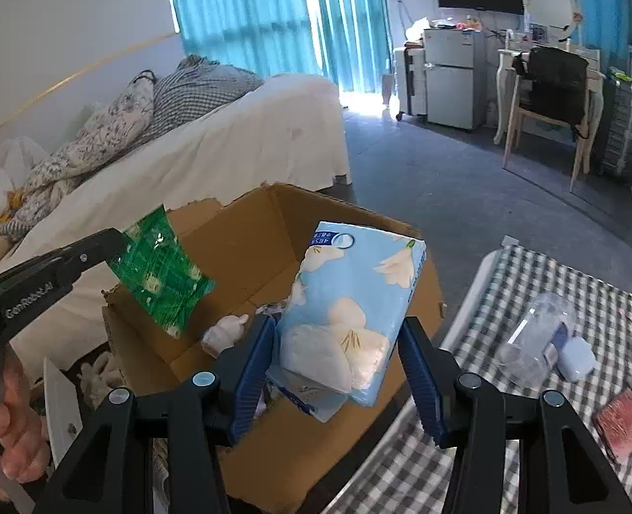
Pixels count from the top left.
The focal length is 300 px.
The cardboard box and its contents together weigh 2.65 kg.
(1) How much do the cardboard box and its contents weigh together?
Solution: Together they weigh 2.65 kg.
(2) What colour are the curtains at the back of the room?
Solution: The curtains are turquoise blue.
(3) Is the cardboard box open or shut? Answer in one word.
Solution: Open
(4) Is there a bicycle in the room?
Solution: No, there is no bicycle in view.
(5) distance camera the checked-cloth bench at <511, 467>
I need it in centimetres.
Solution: 17.6 cm.
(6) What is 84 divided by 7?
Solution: It is 12.
